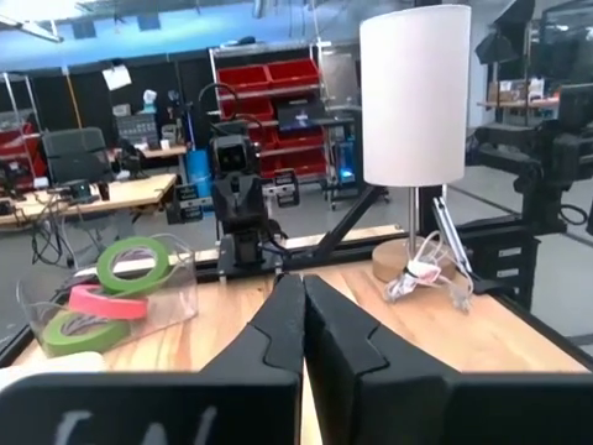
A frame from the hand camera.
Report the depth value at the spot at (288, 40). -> 4.79 meters
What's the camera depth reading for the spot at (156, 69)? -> 4.55 meters
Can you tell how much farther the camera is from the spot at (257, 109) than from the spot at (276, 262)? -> 3.85 meters
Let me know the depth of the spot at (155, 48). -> 4.65 meters
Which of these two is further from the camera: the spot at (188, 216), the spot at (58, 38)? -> The spot at (58, 38)
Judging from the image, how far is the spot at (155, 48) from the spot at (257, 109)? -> 1.45 meters
